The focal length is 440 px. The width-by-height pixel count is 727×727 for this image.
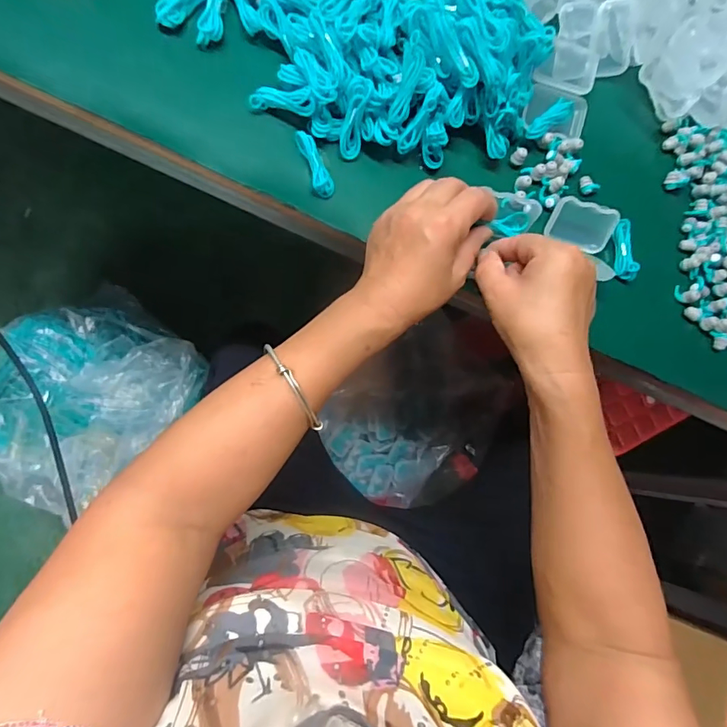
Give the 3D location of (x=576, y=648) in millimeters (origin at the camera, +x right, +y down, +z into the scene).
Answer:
(136, 185, 285)

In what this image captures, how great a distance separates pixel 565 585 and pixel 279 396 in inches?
8.96

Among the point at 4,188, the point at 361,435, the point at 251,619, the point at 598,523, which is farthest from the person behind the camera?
the point at 4,188

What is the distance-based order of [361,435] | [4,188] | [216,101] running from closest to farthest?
[216,101], [361,435], [4,188]

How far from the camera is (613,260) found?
0.407 m

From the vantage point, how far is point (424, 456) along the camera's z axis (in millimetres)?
726

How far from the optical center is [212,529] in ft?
0.861

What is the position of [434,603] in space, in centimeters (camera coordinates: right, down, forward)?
(5.8, 20.0, 36.2)

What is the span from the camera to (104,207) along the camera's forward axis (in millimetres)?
1005

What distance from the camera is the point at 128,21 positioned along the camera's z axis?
12.84 inches

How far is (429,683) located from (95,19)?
0.493 m

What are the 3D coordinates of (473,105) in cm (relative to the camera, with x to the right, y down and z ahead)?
(8.6, -20.4, 36.3)

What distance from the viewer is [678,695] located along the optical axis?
0.837ft

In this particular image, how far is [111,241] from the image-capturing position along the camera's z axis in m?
1.015

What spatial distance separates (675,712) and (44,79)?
55.9 centimetres

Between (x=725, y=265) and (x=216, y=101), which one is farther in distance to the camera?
(x=725, y=265)

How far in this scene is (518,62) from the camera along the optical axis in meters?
0.368

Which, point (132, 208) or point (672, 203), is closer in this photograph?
point (672, 203)

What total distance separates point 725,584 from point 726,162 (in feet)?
4.385

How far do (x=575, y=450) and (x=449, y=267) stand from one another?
0.479ft

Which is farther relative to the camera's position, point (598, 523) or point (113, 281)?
point (113, 281)

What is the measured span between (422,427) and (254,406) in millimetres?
527

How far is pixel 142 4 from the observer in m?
0.331
